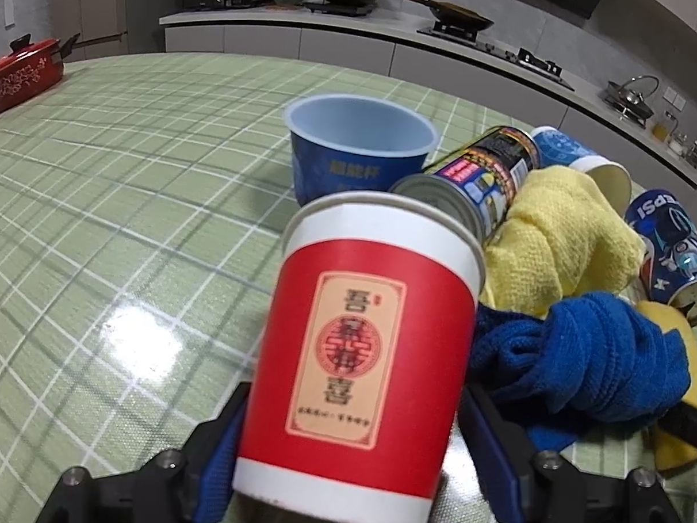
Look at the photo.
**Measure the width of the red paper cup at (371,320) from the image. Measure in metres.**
0.05 metres

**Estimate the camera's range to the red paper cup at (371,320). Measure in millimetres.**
80 millimetres

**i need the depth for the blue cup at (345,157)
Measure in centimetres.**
15 centimetres

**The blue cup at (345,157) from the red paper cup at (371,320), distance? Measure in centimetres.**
10 centimetres

